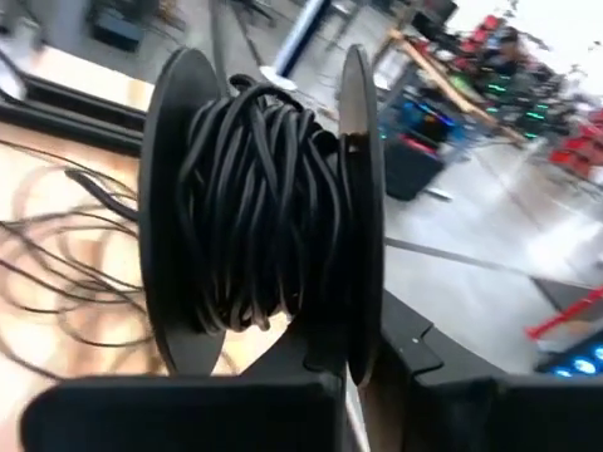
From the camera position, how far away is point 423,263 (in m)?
2.417

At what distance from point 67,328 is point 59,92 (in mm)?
287

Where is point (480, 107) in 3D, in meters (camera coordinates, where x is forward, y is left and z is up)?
(2.810, -1.260, 0.836)

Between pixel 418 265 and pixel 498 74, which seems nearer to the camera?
pixel 418 265

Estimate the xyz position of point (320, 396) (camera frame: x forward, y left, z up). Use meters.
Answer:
(0.033, -0.002, -0.014)

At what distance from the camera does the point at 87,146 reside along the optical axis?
0.444m

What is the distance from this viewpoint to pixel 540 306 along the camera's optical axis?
2.923 meters

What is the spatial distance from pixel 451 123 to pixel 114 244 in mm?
2946

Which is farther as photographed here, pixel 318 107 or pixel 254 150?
pixel 318 107

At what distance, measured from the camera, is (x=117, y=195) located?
0.415m

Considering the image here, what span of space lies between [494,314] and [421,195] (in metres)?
1.059

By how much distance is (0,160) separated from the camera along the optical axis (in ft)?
1.220

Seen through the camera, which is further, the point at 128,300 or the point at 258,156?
the point at 128,300

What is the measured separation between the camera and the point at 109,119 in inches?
18.85

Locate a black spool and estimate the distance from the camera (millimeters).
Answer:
(263, 206), 85 millimeters

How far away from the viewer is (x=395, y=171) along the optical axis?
106.13 inches

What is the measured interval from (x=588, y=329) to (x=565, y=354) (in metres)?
0.316

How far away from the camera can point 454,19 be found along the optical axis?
3430mm
